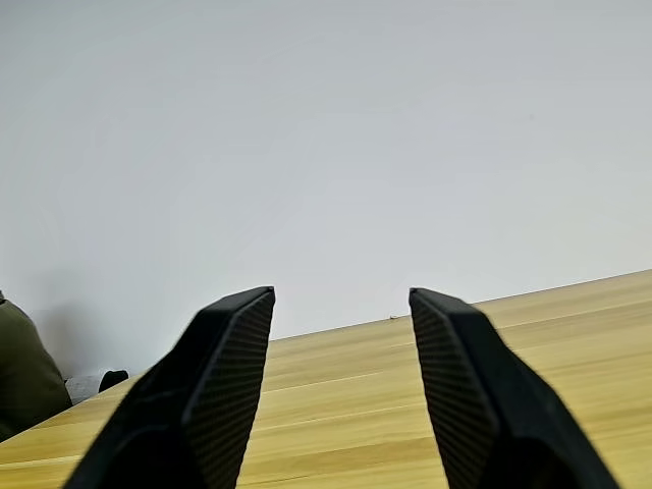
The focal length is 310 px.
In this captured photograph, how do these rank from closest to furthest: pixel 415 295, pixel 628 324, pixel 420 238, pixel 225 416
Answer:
pixel 225 416 → pixel 415 295 → pixel 628 324 → pixel 420 238

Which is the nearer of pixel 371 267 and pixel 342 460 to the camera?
pixel 342 460

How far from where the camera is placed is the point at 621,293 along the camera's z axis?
64.1 cm

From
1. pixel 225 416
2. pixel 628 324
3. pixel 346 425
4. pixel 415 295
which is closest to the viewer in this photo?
pixel 225 416

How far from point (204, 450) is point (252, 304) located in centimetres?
3.3

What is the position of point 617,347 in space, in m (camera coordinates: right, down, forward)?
(0.396, 0.116, 0.423)

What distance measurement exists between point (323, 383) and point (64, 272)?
90.3 cm

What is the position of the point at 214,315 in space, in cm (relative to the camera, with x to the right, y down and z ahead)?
(-2.7, 1.2, 7.2)

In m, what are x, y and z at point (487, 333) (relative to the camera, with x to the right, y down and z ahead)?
(0.033, 0.015, 0.066)

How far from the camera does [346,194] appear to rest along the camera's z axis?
0.82 m

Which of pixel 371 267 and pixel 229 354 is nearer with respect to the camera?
pixel 229 354

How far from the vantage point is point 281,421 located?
40.9 centimetres

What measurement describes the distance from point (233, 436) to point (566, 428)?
0.07 metres

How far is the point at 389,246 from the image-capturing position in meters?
0.82

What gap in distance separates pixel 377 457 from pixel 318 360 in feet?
1.07

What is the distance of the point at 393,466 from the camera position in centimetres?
28.8

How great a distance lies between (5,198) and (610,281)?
169.2 centimetres

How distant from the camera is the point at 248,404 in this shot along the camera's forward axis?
7.9cm

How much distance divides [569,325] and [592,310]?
3.95 inches

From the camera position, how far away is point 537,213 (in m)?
0.78

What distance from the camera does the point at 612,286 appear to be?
70.2cm

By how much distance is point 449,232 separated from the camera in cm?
80.2

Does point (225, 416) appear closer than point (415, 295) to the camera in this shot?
Yes
